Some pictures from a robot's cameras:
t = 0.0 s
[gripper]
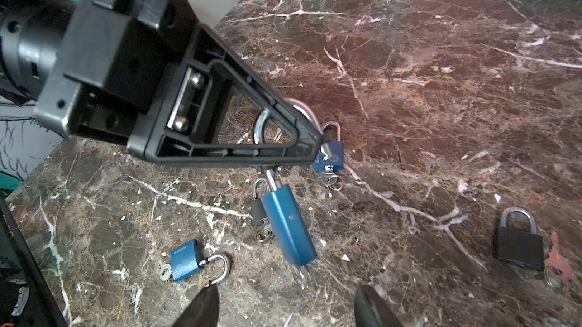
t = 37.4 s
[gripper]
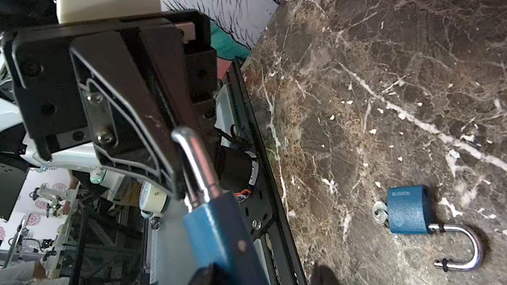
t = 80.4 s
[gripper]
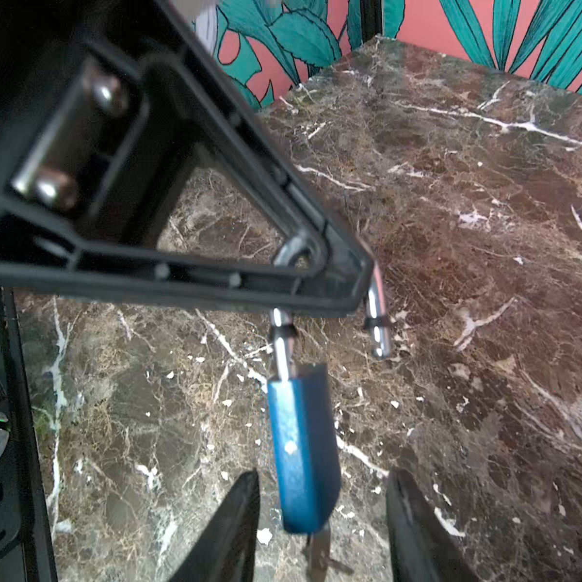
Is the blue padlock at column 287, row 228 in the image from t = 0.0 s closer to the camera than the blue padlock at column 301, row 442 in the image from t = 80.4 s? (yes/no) no
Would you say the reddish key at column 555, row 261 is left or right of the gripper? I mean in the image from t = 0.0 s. right
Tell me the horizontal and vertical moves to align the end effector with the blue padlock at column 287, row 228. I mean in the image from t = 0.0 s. right: 3 mm; up: 3 mm
